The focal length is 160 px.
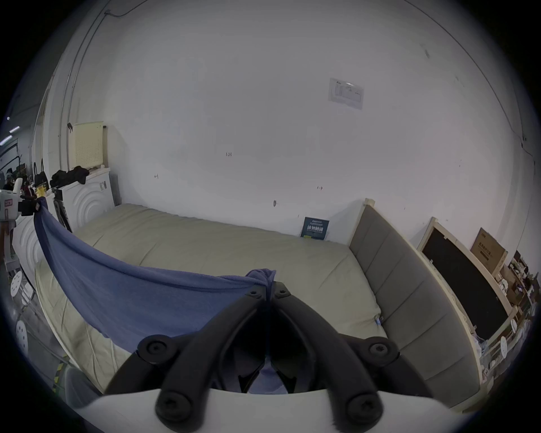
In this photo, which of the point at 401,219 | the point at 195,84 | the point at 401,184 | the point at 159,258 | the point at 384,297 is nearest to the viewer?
the point at 384,297

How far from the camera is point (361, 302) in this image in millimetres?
561

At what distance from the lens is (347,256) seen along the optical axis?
0.881 meters

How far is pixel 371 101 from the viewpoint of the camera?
69.7 centimetres

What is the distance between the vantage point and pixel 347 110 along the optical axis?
0.758m

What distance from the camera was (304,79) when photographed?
705mm

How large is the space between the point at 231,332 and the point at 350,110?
1.106 meters

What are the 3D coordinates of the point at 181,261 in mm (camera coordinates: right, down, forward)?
(-436, 219, 682)

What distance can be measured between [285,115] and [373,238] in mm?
859

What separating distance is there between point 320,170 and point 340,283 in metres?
0.662

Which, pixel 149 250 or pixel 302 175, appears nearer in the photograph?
pixel 149 250

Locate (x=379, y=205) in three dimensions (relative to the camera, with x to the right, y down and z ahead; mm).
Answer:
(785, -80, 981)

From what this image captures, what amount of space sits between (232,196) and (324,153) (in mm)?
666

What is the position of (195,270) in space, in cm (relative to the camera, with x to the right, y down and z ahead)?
(-34.5, 24.5, 65.9)

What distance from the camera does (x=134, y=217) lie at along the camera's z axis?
0.931 m

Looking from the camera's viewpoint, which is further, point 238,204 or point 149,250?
point 238,204

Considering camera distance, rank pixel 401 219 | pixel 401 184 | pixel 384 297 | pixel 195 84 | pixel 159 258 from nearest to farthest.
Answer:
pixel 384 297, pixel 159 258, pixel 195 84, pixel 401 184, pixel 401 219

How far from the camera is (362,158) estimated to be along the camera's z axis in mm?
870

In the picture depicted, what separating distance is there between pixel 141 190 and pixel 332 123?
5.261 ft

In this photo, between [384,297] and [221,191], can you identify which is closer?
[384,297]

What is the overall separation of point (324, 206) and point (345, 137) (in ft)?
1.548

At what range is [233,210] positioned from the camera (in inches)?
44.03

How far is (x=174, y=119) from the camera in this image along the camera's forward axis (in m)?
0.872
